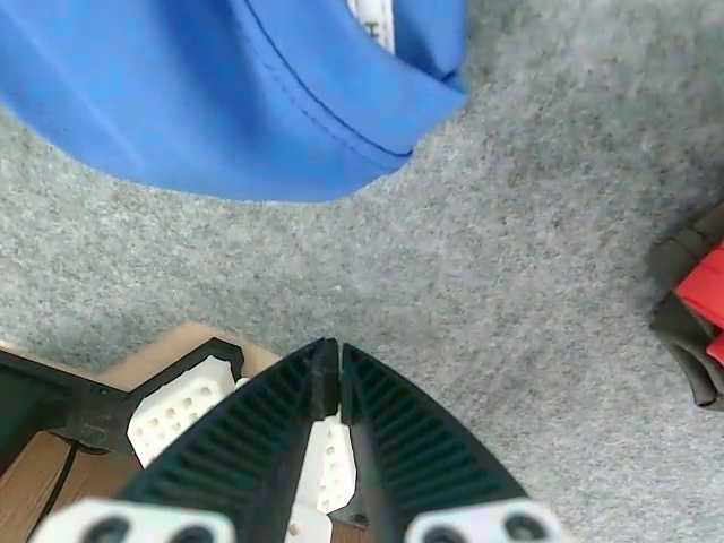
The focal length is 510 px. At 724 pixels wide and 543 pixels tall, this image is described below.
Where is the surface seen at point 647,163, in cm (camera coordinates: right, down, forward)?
(9.5, -3.7, 17.6)

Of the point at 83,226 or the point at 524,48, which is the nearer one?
the point at 524,48

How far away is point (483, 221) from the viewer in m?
0.19

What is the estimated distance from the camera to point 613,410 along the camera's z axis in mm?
233

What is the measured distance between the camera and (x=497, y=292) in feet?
0.67

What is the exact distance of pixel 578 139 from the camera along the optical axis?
174 mm

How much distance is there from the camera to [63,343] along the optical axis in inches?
9.09

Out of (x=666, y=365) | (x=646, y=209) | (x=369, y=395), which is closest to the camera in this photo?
(x=369, y=395)

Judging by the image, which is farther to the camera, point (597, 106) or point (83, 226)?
point (83, 226)

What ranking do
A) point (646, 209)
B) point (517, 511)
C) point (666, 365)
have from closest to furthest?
point (517, 511), point (646, 209), point (666, 365)

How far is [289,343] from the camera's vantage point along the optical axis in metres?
0.22

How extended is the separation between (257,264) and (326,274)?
0.092ft

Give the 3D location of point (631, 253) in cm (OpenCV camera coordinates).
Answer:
(9.8, -0.7, 19.3)

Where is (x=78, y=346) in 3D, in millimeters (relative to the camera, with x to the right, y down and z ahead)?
(-133, 34, 231)

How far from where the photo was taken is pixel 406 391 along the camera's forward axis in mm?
112

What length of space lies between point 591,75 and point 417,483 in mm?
140

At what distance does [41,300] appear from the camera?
22.0cm

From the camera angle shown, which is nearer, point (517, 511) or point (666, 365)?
point (517, 511)

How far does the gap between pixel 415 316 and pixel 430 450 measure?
0.12 metres

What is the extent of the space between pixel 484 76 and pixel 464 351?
0.368 feet

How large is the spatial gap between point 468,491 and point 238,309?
0.493ft

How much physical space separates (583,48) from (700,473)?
0.21 meters

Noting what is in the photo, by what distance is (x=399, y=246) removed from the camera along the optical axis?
7.74 inches
